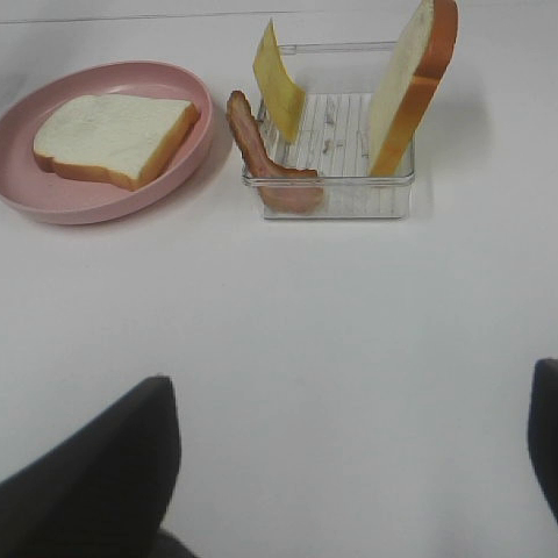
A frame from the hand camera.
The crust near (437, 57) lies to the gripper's right.
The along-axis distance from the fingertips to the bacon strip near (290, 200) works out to 13.6 in.
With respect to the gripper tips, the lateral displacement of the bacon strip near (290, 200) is 1.4 in to the left.
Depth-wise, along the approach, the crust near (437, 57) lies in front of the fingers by 12.9 in.
